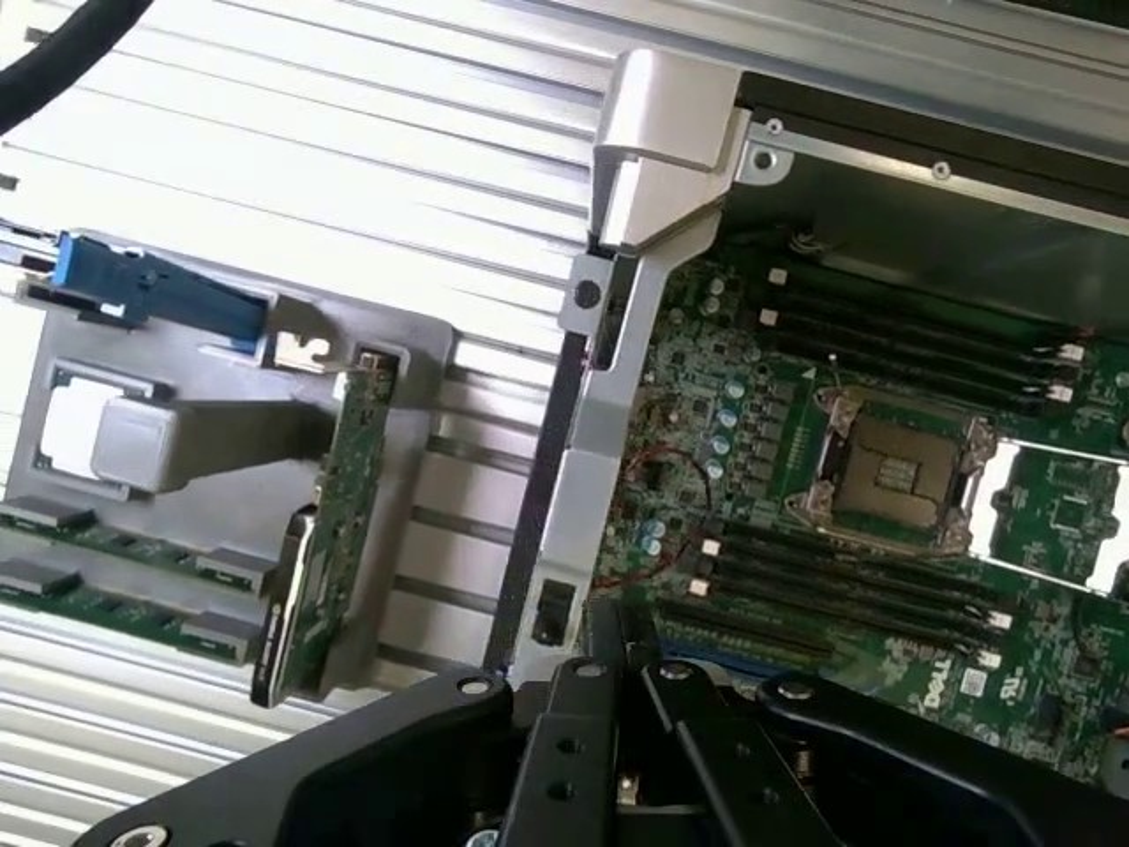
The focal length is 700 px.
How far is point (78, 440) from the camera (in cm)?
35.9
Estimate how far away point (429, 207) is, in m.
0.374
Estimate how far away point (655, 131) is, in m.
0.200
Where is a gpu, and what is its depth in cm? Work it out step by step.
Pixel: (339, 514)
Edge pixels: (282, 700), (376, 352)
Size in pixels = √((376 − 282)² + (700 − 352)²) = 360 px
True size ≈ 16.3 cm
Distance from the camera = focal length × true size / size in pixels = 700 × 16.3 / 360 = 31.7 cm
